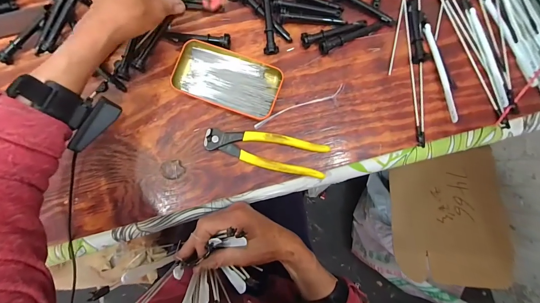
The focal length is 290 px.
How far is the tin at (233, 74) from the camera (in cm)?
39.4
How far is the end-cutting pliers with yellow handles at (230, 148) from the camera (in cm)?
39.3
